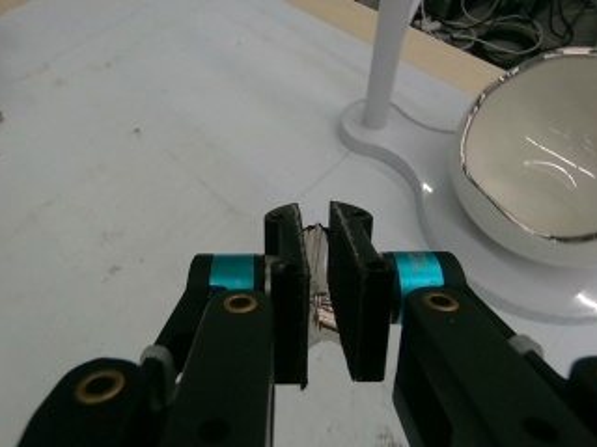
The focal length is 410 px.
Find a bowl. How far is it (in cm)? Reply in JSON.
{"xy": [558, 159], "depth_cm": 29.1}
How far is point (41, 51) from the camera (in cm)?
46.4
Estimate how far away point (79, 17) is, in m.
0.496
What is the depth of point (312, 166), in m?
0.349
